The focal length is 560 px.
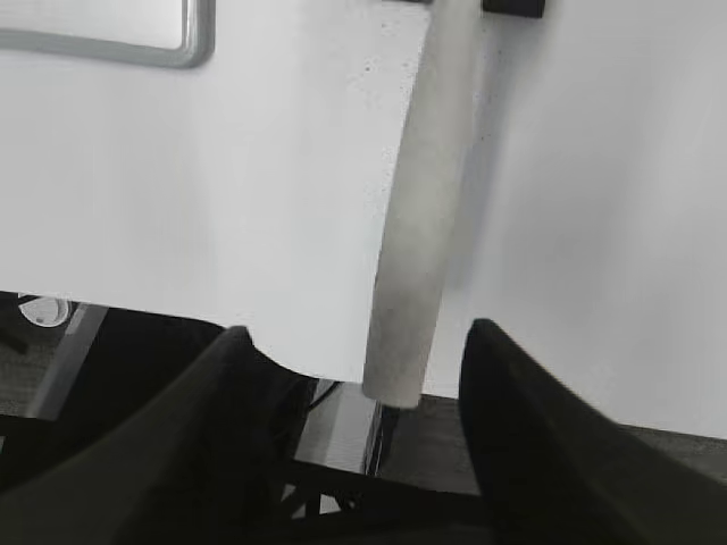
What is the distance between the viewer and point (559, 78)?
237 millimetres

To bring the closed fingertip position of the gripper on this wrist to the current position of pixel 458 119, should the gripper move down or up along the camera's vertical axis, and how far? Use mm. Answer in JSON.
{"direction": "up", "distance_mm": 56}

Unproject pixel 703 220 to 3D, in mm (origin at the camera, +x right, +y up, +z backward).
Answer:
(154, 14, -256)

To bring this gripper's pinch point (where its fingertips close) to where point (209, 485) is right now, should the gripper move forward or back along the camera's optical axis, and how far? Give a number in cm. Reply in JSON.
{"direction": "back", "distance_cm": 3.3}

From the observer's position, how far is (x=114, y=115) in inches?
9.95

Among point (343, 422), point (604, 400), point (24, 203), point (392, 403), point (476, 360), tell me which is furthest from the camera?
point (343, 422)

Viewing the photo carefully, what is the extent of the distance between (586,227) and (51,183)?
0.25 m

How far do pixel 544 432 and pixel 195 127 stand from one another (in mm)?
218

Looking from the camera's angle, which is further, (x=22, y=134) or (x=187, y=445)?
(x=22, y=134)

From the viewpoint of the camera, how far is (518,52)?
234mm

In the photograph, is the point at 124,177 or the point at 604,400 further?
the point at 604,400

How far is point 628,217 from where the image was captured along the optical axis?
257mm

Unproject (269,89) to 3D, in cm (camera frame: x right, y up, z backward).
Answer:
(-4.2, 7.1, -24.5)

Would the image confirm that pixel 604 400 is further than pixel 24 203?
Yes

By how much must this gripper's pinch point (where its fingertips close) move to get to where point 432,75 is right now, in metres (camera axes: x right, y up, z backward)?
(0.016, 0.065, -0.005)

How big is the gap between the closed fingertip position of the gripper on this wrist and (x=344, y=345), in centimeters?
17.1

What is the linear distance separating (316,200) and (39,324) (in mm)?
1030

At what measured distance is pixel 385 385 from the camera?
6.42 inches

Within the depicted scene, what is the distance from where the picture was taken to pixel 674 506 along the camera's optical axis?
0.197ft

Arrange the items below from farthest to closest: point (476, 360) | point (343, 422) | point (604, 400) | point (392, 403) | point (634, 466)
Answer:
point (343, 422)
point (604, 400)
point (392, 403)
point (476, 360)
point (634, 466)

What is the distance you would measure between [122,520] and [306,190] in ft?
0.69

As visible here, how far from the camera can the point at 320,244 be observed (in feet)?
0.89

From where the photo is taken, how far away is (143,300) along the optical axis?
28.6cm

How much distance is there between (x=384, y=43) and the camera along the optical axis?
23.6cm

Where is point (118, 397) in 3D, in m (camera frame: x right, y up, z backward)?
(-0.213, -0.126, -0.484)

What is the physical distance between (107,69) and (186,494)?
0.726 feet

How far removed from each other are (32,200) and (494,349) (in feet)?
0.82
